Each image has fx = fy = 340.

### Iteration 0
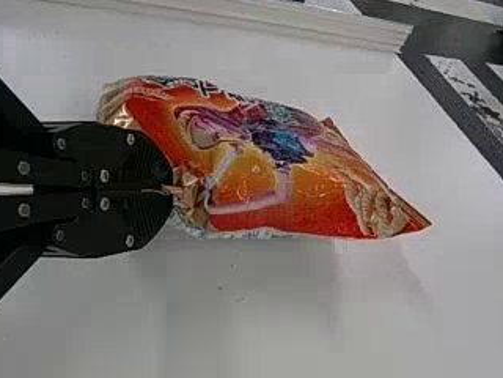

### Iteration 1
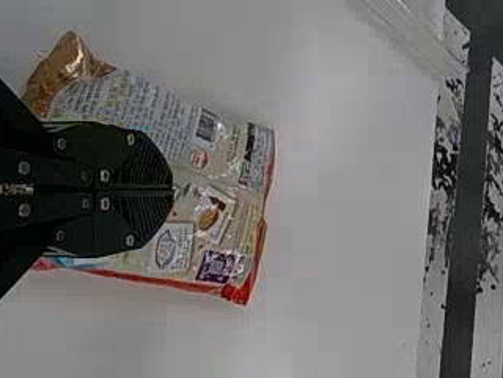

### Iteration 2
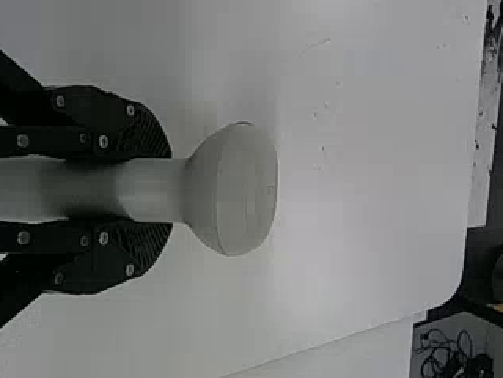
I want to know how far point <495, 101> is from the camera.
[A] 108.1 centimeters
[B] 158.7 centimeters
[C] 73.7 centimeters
[B]
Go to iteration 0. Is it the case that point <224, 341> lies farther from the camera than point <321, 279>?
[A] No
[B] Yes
[A]
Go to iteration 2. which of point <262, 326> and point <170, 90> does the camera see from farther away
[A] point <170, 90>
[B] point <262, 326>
[B]
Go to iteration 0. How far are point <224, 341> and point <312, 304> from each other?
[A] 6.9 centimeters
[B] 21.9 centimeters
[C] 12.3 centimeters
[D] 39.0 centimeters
[A]
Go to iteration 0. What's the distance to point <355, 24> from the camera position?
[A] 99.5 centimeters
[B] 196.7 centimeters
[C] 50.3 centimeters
[C]
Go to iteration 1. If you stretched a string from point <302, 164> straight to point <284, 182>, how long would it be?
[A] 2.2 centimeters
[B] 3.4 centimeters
[B]
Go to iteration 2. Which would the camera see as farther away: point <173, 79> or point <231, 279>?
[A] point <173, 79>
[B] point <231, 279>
[B]
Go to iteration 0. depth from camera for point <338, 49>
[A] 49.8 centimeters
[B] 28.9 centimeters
[A]
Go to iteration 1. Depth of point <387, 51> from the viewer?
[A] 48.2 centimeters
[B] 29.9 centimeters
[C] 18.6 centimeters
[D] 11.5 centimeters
[A]
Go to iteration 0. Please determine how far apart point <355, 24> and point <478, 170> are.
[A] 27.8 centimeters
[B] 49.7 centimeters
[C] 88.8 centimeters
[A]
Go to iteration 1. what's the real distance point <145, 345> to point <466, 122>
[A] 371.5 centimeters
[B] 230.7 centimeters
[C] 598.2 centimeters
[B]
